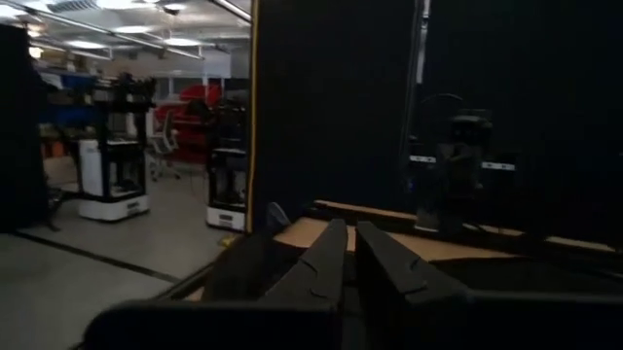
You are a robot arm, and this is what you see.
Q1. Need the camera-distance difference: point (75,63) minus point (310,59).
Options: 1.57m | 3.00m
A1. 3.00m

Q2. Need the camera-distance difference: point (57,142) minus point (251,130).
Options: 0.70m | 1.50m
A2. 1.50m

Q3. Need the camera-distance difference: point (205,66) minus point (109,99).
Options: 2.12m | 1.33m
A3. 2.12m

Q4. How far does point (149,37) lie from the point of view of this shot?
Options: 16.28m | 29.89m | 8.87m | 4.83m
A4. 4.83m

